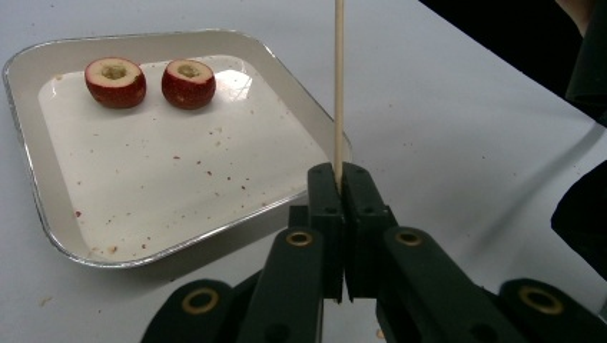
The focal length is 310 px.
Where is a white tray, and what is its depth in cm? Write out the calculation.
Location: (155, 175)
Edges: (31, 170), (311, 97)
Apparent size = sqrt((311 - 31)^2 + (170 - 97)^2) = 289 px
Physical size ≈ 15.0 cm
Depth = focal length * physical size / apparent size = 310 * 15.0 / 289 = 16.1 cm
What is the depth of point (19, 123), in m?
0.14
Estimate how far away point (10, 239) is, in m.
0.12
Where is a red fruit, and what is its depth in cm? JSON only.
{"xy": [115, 77], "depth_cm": 17.8}
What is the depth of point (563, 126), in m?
0.32
